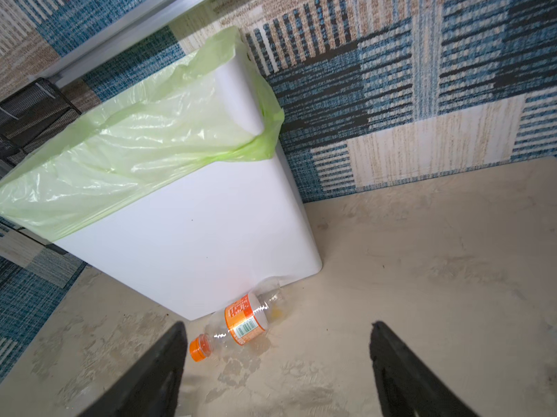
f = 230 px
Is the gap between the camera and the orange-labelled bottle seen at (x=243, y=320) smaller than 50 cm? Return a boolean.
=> True
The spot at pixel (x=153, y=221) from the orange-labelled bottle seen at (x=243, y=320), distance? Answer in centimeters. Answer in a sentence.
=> In the real scene, the spot at pixel (x=153, y=221) and the orange-labelled bottle seen at (x=243, y=320) are separated by 17.5 cm, point to point.
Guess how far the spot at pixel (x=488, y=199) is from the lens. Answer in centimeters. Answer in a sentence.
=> From the viewpoint of this photo, the spot at pixel (x=488, y=199) is 36.3 cm away.
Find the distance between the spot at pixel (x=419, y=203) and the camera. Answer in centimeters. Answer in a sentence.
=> Relative to the camera, the spot at pixel (x=419, y=203) sits at a depth of 40.6 cm.
